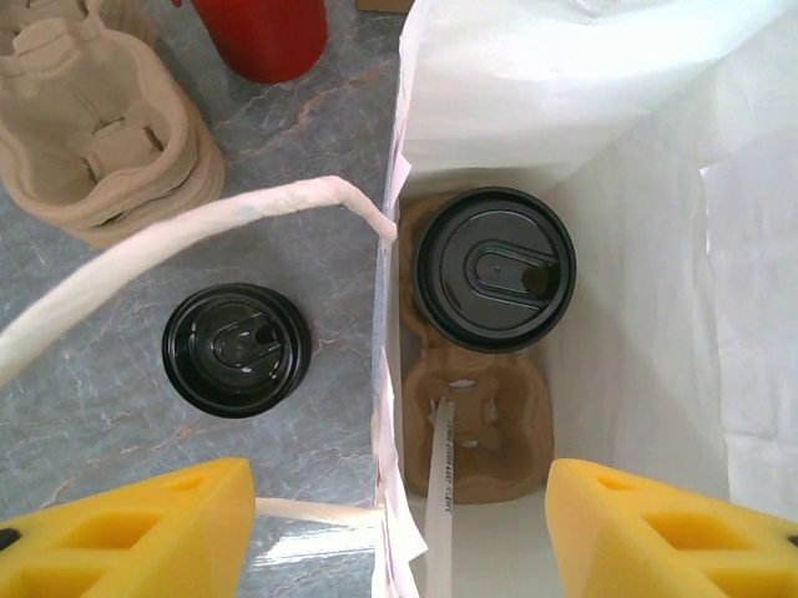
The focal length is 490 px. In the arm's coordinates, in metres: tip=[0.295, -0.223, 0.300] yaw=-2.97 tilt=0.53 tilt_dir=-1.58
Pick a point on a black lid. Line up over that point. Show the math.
Black lid: at (237, 349)
Spot straight below the gripper: (387, 443)
Gap right in the image ≈ -0.087 m
Gap up in the image ≈ 0.019 m
Image right, in the arm's axes = (cos(yaw), sin(yaw)) = (cos(-2.97), sin(-2.97)) = (-0.985, -0.171)
Image up, in the arm's axes = (-sin(yaw), cos(yaw)) = (0.171, -0.985)
Move = gap right × image right + gap up × image up = -0.087 × (-0.985, -0.171) + 0.019 × (0.171, -0.985) = (0.089, -0.004) m
Goal = tip + move = (0.295, -0.223) + (0.089, -0.004) = (0.384, -0.227) m
Distance to move = √(0.089² + (-0.004)²) = 0.089 m
Lined up before moving (within 0.02 m)? 0.089 ≥ 0.02, so no
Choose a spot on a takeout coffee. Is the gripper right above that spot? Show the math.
Takeout coffee: at (495, 268)
Spot straight below the gripper: (387, 443)
Gap right in the image ≈ 0.065 m
Gap up in the image ≈ 0.061 m
Image right, in the arm's axes = (cos(yaw), sin(yaw)) = (cos(-2.97), sin(-2.97)) = (-0.985, -0.171)
Image up, in the arm's axes = (-sin(yaw), cos(yaw)) = (0.171, -0.985)
Move = gap right × image right + gap up × image up = 0.065 × (-0.985, -0.171) + 0.061 × (0.171, -0.985) = (-0.054, -0.071) m
Goal = tip + move = (0.295, -0.223) + (-0.054, -0.071) = (0.241, -0.294) m
Distance to move = √((-0.054)² + (-0.071)²) = 0.089 m
Lined up (within 0.02 m)? 0.089 ≥ 0.02, so no
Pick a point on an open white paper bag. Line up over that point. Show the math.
Open white paper bag: at (599, 112)
Spot straight below the gripper: (387, 443)
Gap right in the image ≈ 0.100 m
Gap up in the image ≈ 0.124 m
Image right, in the arm's axes = (cos(yaw), sin(yaw)) = (cos(-2.97), sin(-2.97)) = (-0.985, -0.171)
Image up, in the arm's axes = (-sin(yaw), cos(yaw)) = (0.171, -0.985)
Move = gap right × image right + gap up × image up = 0.100 × (-0.985, -0.171) + 0.124 × (0.171, -0.985) = (-0.077, -0.139) m
Goal = tip + move = (0.295, -0.223) + (-0.077, -0.139) = (0.218, -0.362) m
Distance to move = √((-0.077)² + (-0.139)²) = 0.159 m
Lined up before moving (within 0.02 m)? 0.159 ≥ 0.02, so no
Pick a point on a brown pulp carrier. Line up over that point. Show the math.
Brown pulp carrier: at (481, 429)
Spot straight below the gripper: (387, 443)
Gap right in the image ≈ 0.090 m
Gap up in the image ≈ -0.047 m (measured in the arm's xy plane; from this camera angle, the point appears above the landing spot)
Image right, in the arm's axes = (cos(yaw), sin(yaw)) = (cos(-2.97), sin(-2.97)) = (-0.985, -0.171)
Image up, in the arm's axes = (-sin(yaw), cos(yaw)) = (0.171, -0.985)
Move = gap right × image right + gap up × image up = 0.090 × (-0.985, -0.171) + (-0.047) × (0.171, -0.985) = (-0.097, 0.031) m
Goal = tip + move = (0.295, -0.223) + (-0.097, 0.031) = (0.198, -0.192) m
Distance to move = √((-0.097)² + 0.031²) = 0.102 m
Lined up before moving (within 0.02 m)? 0.102 ≥ 0.02, so no
